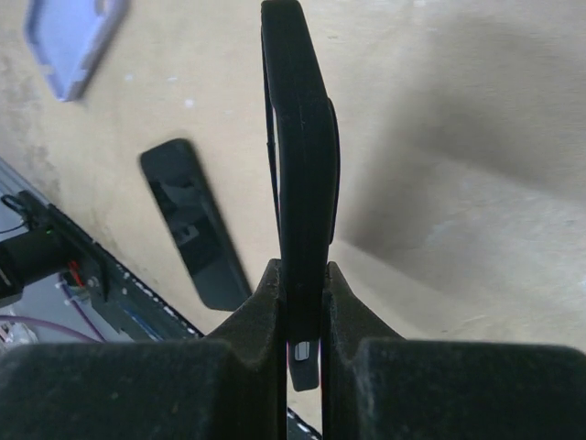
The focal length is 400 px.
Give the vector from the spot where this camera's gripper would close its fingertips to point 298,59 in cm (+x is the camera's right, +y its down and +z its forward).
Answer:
(-0.4, -5.3, -6.1)

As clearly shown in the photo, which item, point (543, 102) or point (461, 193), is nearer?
point (543, 102)

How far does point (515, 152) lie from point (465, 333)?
101mm

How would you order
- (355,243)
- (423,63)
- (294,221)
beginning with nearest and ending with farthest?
1. (294,221)
2. (423,63)
3. (355,243)

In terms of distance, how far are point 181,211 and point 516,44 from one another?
0.26 meters

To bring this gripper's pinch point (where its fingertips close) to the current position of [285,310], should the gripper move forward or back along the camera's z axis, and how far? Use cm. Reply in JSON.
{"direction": "back", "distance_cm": 5.5}

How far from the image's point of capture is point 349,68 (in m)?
0.20

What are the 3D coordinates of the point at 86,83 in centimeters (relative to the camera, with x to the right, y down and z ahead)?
(-18.1, -11.9, 35.7)

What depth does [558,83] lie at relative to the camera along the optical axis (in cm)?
14.4

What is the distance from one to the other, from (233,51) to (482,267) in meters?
0.18

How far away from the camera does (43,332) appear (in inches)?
31.84

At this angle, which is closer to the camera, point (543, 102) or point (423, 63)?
point (543, 102)

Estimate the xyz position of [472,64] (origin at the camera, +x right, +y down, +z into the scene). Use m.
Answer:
(0.074, -0.064, 0.160)

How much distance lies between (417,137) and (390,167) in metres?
0.02

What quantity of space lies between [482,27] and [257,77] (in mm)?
124

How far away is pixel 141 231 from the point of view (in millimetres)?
399

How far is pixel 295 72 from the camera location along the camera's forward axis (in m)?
0.09

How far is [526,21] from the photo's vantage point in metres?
0.14

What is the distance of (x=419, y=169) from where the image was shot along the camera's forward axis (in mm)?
191

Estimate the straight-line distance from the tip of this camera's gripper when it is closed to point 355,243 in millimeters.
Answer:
91

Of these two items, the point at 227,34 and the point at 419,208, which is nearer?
the point at 419,208

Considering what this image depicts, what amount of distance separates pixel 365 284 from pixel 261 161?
102 millimetres

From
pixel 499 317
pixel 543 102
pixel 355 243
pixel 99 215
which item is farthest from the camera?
pixel 99 215

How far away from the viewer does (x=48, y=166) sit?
0.49 m

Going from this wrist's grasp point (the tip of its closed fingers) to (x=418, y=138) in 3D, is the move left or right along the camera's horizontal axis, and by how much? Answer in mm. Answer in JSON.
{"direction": "right", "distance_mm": 55}

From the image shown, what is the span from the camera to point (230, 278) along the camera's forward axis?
318 millimetres

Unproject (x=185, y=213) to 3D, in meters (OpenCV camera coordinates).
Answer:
(-0.085, -0.005, 0.321)
